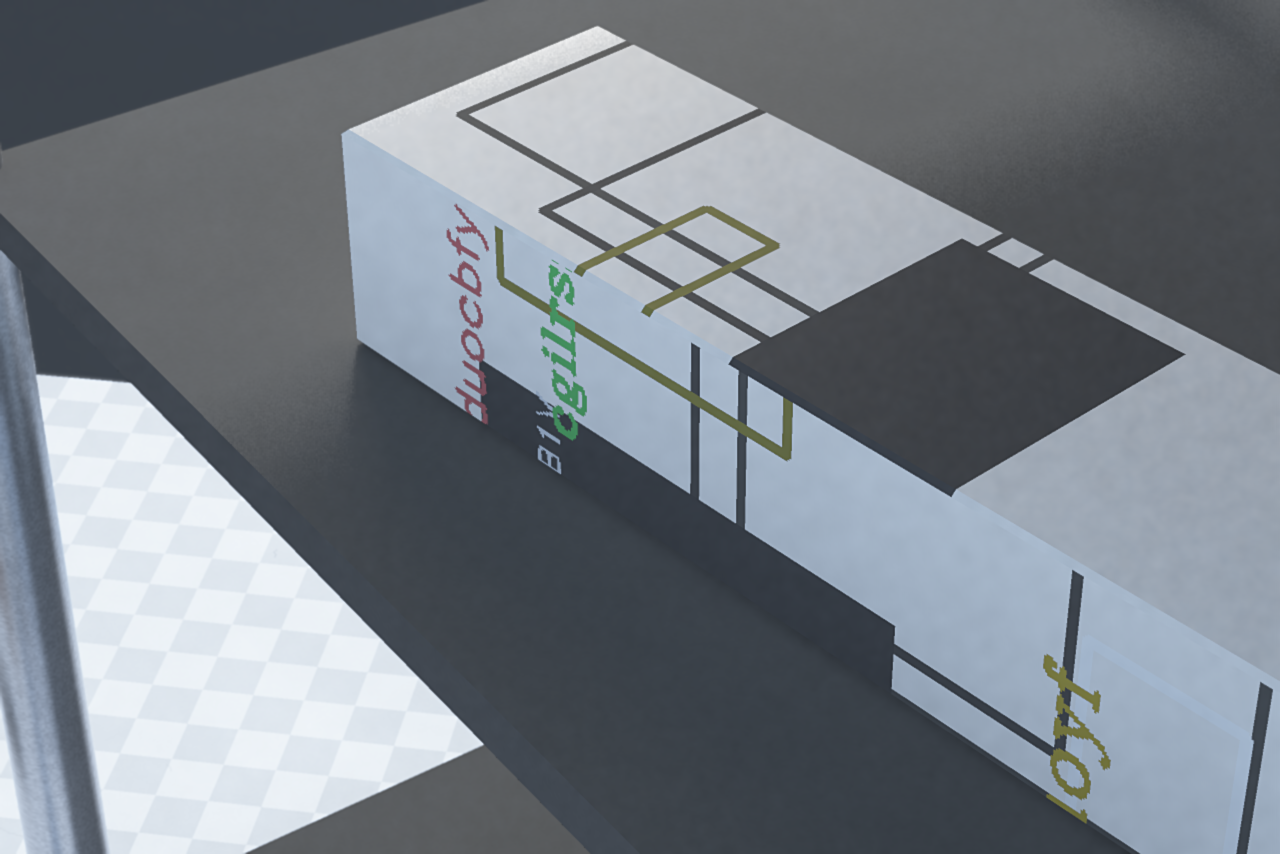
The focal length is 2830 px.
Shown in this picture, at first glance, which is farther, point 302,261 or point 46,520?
point 46,520

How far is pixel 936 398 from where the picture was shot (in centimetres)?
35.6

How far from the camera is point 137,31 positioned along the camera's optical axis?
0.914 meters

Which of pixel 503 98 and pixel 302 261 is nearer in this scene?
pixel 503 98

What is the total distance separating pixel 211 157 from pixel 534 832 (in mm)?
189

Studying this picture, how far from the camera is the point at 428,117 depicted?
0.417 m

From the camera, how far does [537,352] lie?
0.398m

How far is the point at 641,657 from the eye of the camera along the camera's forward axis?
0.374m

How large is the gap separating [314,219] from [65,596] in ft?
0.355

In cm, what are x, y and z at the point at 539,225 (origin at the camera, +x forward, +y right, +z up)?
(39.2, -1.4, 2.8)

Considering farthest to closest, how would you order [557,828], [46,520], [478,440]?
[557,828], [46,520], [478,440]

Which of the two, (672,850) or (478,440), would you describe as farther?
(478,440)

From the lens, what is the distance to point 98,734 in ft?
2.123

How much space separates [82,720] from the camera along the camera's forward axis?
549 mm

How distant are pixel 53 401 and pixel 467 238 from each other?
1.252ft

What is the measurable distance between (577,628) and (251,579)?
12.87 inches

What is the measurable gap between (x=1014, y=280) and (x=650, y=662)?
71 mm

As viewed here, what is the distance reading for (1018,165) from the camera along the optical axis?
0.479 meters

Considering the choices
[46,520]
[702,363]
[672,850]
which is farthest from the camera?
[46,520]

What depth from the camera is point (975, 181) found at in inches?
18.70

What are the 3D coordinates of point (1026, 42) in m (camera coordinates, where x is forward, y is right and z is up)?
(0.516, 0.070, 0.070)

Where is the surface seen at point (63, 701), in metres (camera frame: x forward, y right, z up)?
(0.542, -0.110, -0.053)

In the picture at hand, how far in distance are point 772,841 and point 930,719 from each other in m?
0.030
